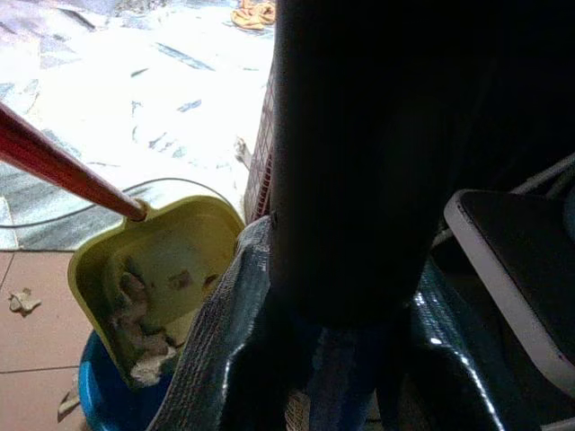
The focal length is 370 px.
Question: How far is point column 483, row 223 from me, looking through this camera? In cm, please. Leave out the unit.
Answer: 62.0

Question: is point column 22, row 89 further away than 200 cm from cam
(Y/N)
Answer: N

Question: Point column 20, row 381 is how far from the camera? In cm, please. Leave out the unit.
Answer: 67.4

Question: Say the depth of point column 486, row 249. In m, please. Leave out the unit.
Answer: 0.596

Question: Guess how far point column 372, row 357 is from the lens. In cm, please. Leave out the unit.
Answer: 6.4

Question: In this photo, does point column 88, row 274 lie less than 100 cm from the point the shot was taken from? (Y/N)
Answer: Y

